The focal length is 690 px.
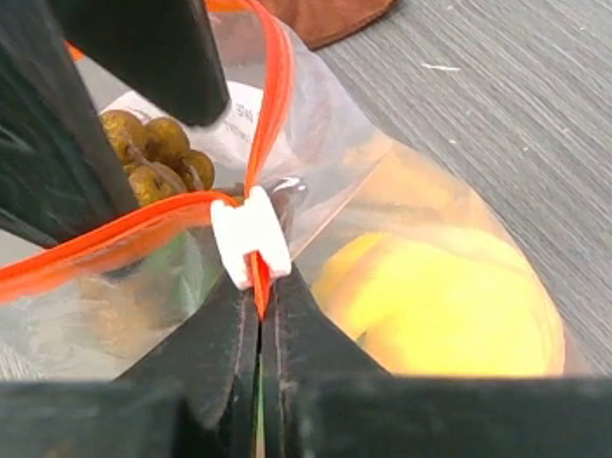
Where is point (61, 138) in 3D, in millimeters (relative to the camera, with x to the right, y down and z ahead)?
(-43, -16, 117)

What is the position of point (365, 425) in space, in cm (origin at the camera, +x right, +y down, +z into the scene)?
(0.3, 1.0, 3.4)

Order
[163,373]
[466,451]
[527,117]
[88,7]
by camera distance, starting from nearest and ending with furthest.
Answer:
[466,451], [163,373], [88,7], [527,117]

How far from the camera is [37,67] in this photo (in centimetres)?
10.7

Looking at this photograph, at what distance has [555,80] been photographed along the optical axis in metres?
0.433

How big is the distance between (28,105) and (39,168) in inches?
0.61

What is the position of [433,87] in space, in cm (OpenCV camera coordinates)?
(8.3, -9.2, 44.6)

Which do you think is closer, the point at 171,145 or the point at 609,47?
the point at 171,145

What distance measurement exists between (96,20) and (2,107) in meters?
0.061

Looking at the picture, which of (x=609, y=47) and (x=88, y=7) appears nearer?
(x=88, y=7)

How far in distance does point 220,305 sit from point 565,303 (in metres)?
0.294

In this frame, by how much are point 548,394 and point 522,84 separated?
431 millimetres

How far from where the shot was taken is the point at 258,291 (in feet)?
0.390

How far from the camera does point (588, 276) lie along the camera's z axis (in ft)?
1.209

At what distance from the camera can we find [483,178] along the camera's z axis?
40.8cm

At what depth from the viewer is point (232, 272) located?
0.381 ft

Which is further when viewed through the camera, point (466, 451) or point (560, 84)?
point (560, 84)

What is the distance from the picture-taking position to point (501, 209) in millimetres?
395

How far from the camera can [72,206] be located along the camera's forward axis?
13.1 centimetres

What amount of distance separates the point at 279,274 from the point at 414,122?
327 mm

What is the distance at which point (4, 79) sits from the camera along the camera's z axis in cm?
10.8

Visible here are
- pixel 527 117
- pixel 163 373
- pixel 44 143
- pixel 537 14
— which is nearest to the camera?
pixel 163 373
